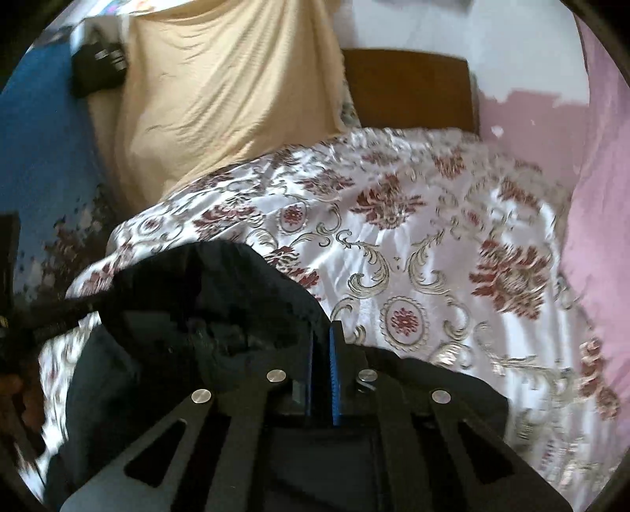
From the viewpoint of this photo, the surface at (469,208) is 44.3 centimetres away.
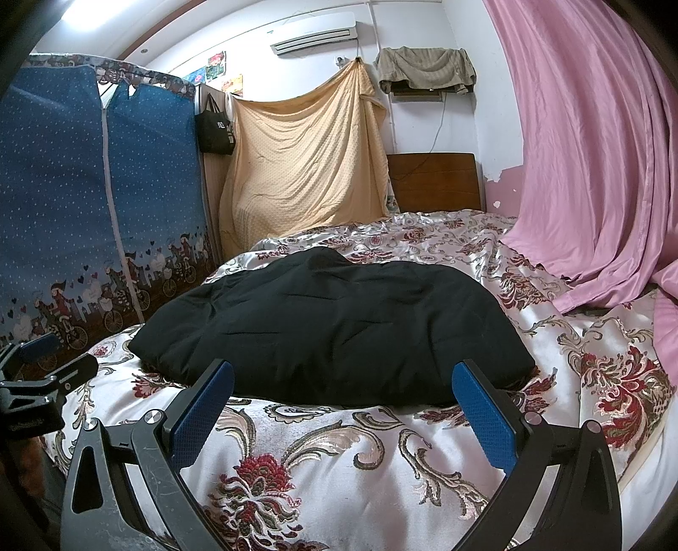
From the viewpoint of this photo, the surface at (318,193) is 160.1 centimetres away.
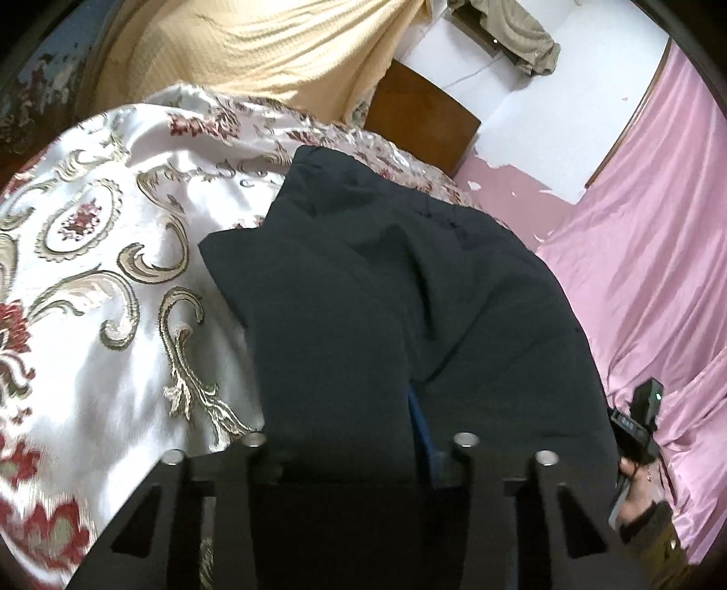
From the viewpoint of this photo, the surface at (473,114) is 130.0 centimetres away.
